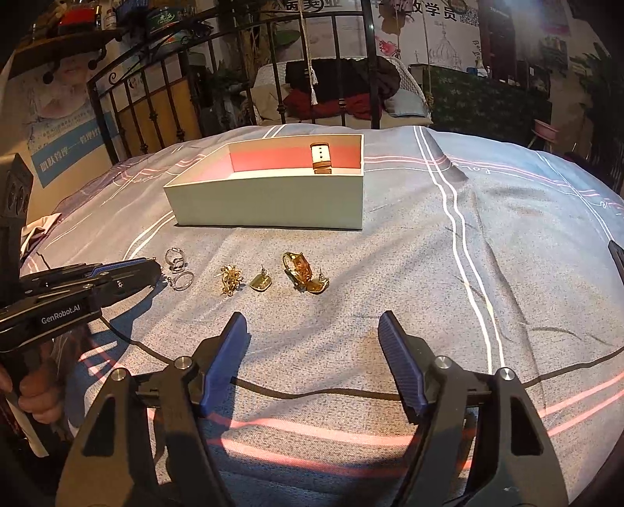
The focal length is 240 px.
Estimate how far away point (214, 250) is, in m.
0.192
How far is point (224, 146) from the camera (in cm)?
30.8
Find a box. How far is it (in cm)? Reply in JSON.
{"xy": [269, 203], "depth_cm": 19.7}
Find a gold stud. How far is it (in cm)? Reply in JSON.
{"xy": [262, 283], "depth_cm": 15.7}
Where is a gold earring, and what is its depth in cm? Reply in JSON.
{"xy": [230, 279], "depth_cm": 15.5}
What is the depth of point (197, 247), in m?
0.198
